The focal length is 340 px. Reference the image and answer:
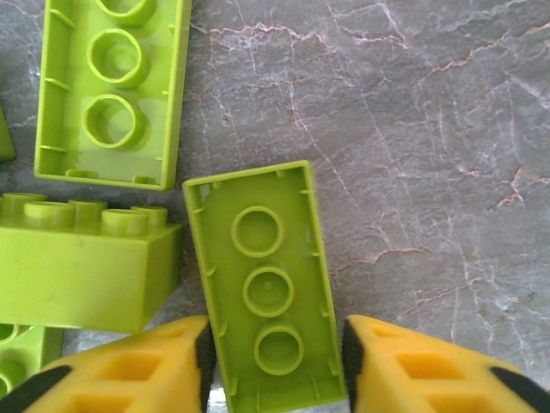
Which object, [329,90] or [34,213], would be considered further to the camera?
[329,90]

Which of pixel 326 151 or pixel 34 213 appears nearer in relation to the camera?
pixel 34 213

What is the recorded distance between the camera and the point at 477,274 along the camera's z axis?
103 millimetres

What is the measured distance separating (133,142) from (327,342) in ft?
0.245

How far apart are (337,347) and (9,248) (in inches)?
3.12

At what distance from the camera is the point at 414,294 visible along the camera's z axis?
0.335 ft

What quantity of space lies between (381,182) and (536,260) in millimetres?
55

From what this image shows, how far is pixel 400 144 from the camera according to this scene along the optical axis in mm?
99

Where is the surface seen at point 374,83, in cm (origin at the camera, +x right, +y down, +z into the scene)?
(2.8, -3.5, 9.8)

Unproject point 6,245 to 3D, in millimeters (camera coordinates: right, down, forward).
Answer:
(-53, 8, 65)

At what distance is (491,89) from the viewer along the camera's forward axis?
10.0cm

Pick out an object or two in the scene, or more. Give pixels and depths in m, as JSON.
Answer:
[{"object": "grey marbled tabletop", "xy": [430, 129], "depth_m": 0.100}, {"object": "grey table", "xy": [430, 172], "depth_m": 0.100}, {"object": "upturned lime-green plastic oblong brick", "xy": [258, 275], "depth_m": 0.090}]

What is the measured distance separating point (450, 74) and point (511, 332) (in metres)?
0.082

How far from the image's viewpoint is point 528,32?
99 mm

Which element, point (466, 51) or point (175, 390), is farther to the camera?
point (466, 51)

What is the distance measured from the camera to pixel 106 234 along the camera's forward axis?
6.9 centimetres

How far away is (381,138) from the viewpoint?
0.099 m

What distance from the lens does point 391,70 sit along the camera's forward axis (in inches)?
3.86
